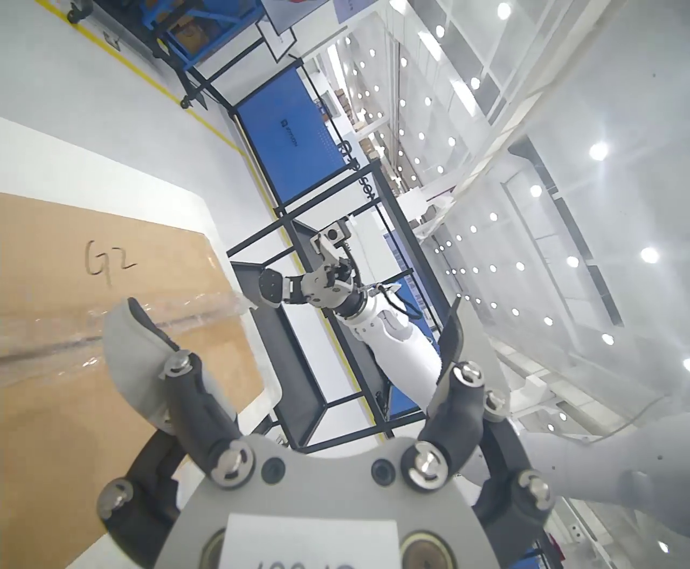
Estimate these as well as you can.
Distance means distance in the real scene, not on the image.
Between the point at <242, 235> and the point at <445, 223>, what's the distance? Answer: 16.3 feet
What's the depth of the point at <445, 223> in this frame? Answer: 19.0 feet
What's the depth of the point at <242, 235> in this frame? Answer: 7.5 feet
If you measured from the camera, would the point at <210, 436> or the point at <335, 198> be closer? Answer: The point at <210, 436>
